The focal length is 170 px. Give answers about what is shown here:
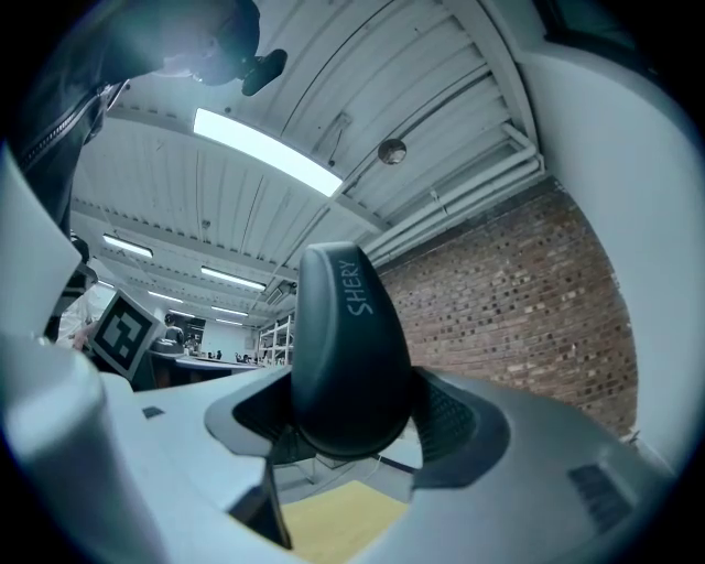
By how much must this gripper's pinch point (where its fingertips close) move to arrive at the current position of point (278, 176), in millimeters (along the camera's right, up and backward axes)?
(-687, 1033, -1171)

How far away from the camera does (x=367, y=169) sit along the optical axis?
1.387 m

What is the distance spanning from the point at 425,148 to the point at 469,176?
1.996ft

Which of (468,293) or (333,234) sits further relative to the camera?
(333,234)

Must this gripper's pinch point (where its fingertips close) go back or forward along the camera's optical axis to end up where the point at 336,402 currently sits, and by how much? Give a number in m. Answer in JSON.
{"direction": "back", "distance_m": 0.023}

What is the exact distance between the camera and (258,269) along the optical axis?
261.7 centimetres

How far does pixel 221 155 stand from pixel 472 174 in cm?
244.9

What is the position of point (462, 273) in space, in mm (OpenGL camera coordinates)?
(1024, 106, -1428)

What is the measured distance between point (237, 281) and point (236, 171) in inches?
76.35

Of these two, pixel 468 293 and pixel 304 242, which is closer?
pixel 468 293

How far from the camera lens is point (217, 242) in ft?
7.172

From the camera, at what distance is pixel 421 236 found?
5.593 ft

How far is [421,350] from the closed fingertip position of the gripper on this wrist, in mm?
1708

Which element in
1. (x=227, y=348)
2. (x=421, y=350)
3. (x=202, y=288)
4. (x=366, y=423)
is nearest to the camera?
(x=366, y=423)

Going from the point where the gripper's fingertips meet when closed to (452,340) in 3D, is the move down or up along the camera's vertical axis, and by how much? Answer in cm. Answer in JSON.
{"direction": "down", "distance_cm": 45.7}

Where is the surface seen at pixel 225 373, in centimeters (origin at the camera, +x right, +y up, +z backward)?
(-14.1, -9.7, -14.1)

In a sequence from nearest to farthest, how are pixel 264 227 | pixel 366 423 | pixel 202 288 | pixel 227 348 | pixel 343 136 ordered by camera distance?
pixel 366 423 < pixel 343 136 < pixel 264 227 < pixel 202 288 < pixel 227 348

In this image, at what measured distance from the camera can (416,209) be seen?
72.07 inches

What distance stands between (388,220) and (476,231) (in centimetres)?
104.0

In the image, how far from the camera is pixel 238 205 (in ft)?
5.362

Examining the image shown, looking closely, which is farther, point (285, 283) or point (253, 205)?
point (285, 283)

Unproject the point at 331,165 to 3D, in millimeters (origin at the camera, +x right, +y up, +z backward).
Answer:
(-216, 1086, -1322)

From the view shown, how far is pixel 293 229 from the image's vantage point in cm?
211.2

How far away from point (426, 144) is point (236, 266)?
311.6 centimetres

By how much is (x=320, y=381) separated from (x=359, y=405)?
2.8 centimetres

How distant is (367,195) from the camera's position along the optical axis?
1673 millimetres

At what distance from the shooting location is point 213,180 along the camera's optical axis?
4.155 ft
